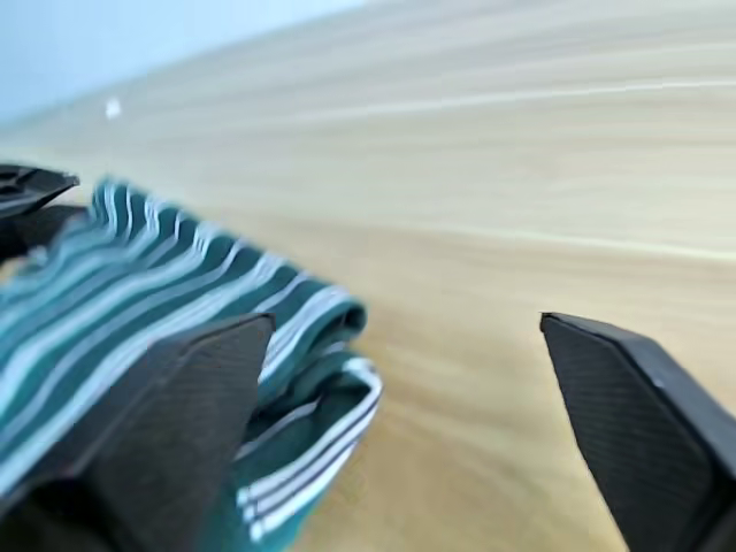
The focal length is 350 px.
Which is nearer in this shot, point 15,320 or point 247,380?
point 247,380

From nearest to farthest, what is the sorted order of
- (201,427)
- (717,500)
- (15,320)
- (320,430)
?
1. (717,500)
2. (201,427)
3. (320,430)
4. (15,320)

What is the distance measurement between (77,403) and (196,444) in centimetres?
12.4

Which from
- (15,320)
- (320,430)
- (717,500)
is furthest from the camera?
(15,320)

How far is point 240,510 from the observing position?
10.2 cm

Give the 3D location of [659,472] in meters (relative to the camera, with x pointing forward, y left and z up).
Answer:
(0.057, -0.046, -0.029)

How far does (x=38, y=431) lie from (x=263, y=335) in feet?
0.439

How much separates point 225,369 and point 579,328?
0.080 m

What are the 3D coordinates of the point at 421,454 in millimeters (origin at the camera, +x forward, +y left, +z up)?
(116, -14, -52)

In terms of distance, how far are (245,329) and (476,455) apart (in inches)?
3.18

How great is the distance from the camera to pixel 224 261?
18.4 centimetres

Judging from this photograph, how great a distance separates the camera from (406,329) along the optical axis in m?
0.149

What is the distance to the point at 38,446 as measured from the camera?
137 millimetres

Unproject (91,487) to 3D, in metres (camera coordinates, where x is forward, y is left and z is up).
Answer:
(0.045, 0.037, -0.025)

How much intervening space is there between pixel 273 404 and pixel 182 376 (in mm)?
59

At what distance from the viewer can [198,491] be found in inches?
2.60

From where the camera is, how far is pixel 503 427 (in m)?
0.113

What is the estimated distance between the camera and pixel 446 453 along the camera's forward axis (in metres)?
0.114

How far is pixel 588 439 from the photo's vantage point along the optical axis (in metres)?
0.078

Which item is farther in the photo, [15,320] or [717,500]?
[15,320]

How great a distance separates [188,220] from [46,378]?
0.110 m

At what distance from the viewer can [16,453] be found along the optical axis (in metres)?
0.141

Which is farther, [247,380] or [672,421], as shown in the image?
[247,380]
